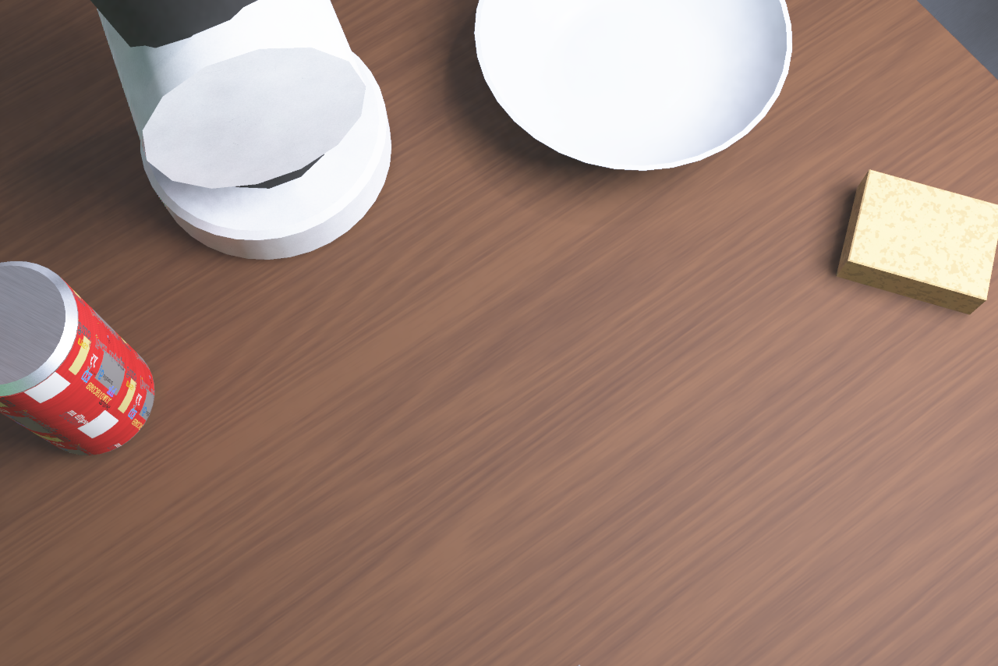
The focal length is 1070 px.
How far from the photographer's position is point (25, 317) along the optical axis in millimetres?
486

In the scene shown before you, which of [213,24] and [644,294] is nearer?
[213,24]

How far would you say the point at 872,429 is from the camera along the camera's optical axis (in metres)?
0.59

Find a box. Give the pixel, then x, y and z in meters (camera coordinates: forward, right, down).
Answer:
(920, 242), at (0.603, 0.237, -0.051)

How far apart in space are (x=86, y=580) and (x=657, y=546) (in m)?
0.30

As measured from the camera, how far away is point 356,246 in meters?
0.63

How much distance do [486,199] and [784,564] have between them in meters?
0.27

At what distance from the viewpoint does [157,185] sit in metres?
0.61

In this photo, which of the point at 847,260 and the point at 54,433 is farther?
the point at 847,260

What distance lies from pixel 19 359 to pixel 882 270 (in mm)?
448

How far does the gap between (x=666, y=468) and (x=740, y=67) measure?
25.2cm

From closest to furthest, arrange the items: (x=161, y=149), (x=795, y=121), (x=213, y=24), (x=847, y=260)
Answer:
(x=213, y=24)
(x=161, y=149)
(x=847, y=260)
(x=795, y=121)

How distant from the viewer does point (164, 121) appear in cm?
48.4

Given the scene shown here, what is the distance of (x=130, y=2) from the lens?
1.449 feet

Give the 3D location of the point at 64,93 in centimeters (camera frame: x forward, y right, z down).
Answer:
(66.8, -27.1, -15.0)

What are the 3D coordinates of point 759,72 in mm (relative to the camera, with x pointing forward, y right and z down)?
(641, 156, -156)

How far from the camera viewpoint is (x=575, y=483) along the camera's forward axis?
582 millimetres

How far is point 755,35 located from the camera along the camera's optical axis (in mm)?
651
